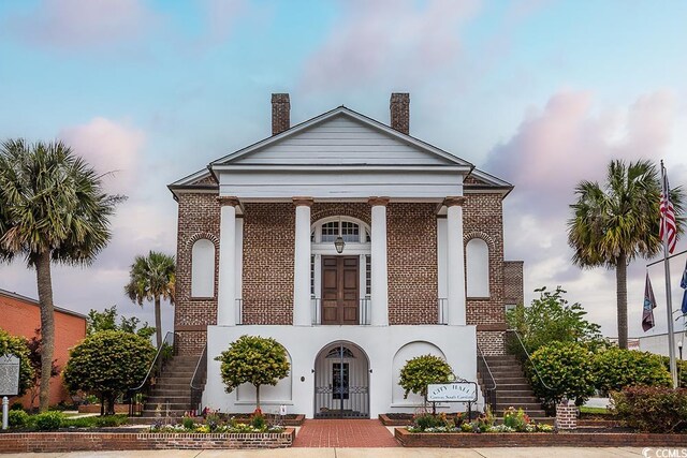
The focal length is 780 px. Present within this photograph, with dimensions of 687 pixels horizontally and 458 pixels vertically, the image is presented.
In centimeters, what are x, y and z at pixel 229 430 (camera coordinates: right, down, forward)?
(-260, 458, 1781)

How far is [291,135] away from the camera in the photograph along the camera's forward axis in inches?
1040

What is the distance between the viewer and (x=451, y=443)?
58.0 feet

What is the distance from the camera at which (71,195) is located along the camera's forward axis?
1001 inches

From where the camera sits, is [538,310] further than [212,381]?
Yes

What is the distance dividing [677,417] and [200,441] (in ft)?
36.6

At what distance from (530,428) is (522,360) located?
7.83m

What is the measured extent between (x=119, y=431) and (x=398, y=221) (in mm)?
13095

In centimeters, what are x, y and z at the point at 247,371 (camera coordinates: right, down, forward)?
(-283, 420, 2308)

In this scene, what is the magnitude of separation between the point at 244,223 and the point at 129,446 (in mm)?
11809

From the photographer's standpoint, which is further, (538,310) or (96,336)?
(538,310)

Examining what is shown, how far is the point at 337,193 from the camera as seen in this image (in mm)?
25984

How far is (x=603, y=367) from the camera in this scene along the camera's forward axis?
24219 millimetres

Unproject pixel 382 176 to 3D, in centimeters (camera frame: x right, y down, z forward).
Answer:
(131, -175, 2612)

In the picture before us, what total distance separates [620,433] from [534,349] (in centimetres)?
994

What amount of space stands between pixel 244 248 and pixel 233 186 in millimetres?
2811

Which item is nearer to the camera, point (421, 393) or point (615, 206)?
point (421, 393)

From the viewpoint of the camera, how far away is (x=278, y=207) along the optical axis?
2792cm

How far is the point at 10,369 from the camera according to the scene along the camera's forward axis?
67.6ft

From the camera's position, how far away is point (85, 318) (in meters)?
41.7

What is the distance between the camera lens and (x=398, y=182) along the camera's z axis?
26062 mm
